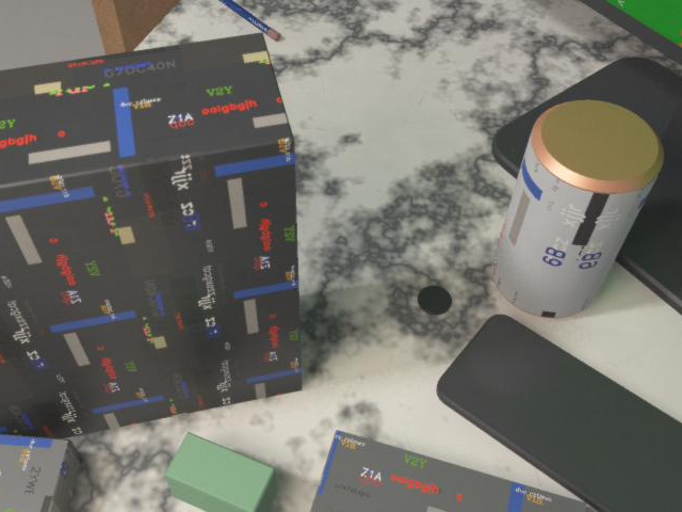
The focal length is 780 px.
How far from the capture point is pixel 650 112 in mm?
580

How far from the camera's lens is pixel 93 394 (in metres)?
0.396

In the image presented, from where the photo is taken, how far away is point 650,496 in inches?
16.11

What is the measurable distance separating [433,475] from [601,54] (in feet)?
1.286

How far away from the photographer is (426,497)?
39.7 centimetres

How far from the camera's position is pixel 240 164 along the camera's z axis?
0.954ft

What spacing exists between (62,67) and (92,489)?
0.738ft

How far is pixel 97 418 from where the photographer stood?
0.417m

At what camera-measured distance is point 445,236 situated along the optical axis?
519mm

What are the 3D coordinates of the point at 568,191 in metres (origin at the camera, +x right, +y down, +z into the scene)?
(0.113, -0.032, 0.394)

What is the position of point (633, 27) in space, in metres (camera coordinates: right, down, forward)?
(0.187, -0.146, 0.509)

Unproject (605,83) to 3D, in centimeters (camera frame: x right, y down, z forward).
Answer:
(19.9, -13.0, 59.8)

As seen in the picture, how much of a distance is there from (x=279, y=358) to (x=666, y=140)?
316 millimetres

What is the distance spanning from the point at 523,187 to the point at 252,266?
0.164m

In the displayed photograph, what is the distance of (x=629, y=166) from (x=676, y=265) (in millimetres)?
134

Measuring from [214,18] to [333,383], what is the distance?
0.356 meters

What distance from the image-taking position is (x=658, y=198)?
0.530 meters

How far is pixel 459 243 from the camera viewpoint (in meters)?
0.516
